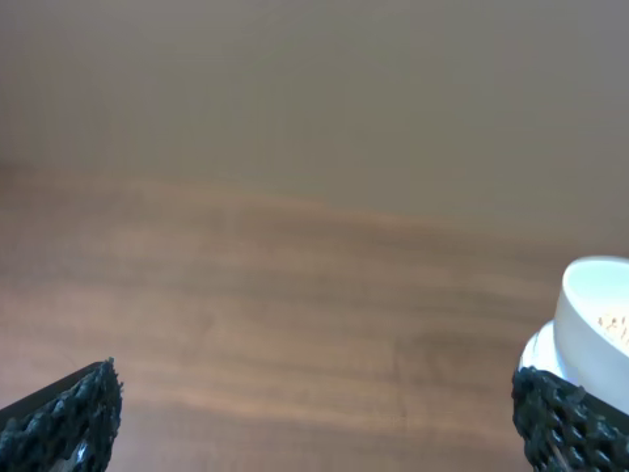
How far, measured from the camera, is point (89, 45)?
1.736 ft

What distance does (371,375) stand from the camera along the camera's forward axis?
1.105 ft

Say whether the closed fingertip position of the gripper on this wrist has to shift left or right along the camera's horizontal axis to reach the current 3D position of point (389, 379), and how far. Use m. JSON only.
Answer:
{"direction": "right", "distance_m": 0.058}

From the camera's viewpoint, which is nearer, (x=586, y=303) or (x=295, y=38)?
(x=586, y=303)

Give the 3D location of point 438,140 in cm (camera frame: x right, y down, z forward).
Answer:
(16.9, -12.9, 57.3)

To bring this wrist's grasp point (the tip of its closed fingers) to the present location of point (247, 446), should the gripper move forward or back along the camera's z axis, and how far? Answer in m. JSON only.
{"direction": "forward", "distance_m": 0.175}

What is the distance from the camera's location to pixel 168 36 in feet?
1.710

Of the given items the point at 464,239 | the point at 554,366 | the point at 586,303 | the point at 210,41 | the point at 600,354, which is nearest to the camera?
the point at 600,354

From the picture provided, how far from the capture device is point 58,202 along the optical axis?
510 millimetres

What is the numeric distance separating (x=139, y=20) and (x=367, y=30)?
0.900 feet

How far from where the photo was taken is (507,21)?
0.499 metres

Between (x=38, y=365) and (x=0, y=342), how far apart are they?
4.0 cm

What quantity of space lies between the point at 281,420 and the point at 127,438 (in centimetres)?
9.6

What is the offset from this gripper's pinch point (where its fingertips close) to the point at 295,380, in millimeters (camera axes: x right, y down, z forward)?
(-16, 76, 227)

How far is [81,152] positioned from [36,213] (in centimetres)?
14.7

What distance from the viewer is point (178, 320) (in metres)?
0.362

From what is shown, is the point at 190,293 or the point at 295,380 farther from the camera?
the point at 190,293

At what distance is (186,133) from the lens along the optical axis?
0.580 meters

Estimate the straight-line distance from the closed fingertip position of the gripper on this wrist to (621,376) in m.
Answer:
0.246

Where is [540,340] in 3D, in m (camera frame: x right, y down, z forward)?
(0.188, 0.087, 0.346)

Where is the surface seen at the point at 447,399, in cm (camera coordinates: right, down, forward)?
(10.3, 12.7, 32.6)

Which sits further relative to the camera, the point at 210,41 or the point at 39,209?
the point at 210,41

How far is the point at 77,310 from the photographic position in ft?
1.169

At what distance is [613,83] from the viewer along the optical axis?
52.7 centimetres

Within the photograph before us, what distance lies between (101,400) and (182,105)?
1.744ft

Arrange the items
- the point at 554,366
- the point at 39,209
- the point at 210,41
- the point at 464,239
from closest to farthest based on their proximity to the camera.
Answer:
the point at 554,366 → the point at 39,209 → the point at 210,41 → the point at 464,239

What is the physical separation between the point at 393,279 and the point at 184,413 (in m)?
0.260
